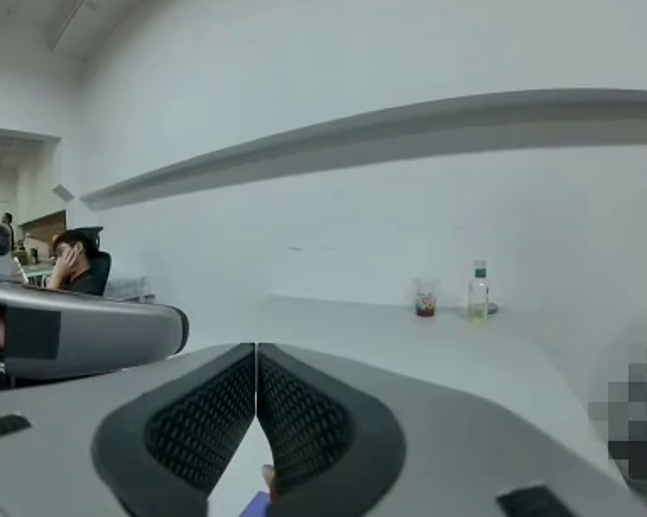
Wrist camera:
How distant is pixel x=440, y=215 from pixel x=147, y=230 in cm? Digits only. 171.6
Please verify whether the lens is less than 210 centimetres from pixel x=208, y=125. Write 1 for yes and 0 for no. 1
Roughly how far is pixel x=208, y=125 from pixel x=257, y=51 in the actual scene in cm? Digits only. 42.1
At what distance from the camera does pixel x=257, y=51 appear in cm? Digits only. 88.6
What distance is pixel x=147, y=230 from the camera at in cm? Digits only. 148.2
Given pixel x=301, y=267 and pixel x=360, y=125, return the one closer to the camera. pixel x=360, y=125
